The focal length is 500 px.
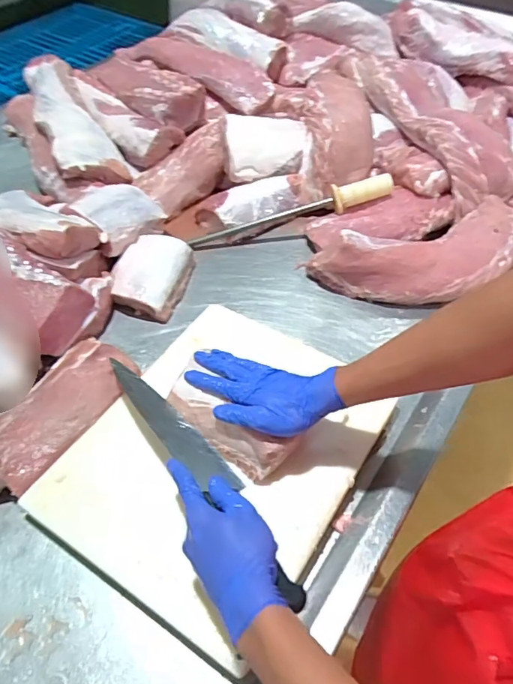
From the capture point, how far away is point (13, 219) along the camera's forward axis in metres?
0.726

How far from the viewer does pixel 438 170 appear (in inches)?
33.28

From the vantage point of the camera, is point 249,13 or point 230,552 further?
point 249,13

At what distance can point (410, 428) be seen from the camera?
2.075ft

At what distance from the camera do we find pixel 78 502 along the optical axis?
0.551 metres

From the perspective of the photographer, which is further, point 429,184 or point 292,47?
point 292,47

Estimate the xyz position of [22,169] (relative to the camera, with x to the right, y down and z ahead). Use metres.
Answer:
(-0.483, -0.354, 1.023)

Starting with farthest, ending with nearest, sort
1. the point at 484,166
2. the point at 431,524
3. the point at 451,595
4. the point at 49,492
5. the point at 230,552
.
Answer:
the point at 431,524 > the point at 484,166 > the point at 49,492 > the point at 451,595 > the point at 230,552

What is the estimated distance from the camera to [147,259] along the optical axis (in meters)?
0.788

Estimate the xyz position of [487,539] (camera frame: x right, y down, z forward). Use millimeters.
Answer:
(209, 179, 449)

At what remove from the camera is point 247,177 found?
0.904 metres

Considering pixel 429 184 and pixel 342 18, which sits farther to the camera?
pixel 342 18

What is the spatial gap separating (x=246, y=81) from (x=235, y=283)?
1.400 ft

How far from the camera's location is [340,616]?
1.603 feet

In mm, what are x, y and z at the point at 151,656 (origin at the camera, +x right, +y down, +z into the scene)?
(-102, 306, 483)

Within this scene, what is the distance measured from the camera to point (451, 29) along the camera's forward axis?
42.65 inches

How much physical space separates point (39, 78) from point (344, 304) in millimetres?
803

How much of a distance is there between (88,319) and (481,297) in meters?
0.529

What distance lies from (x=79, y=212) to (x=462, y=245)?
0.613 meters

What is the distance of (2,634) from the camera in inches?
19.52

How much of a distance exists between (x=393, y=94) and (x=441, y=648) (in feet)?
2.881

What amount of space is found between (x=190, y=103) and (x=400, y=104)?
0.388 meters

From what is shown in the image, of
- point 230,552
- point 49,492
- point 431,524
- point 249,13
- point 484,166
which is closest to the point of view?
point 230,552
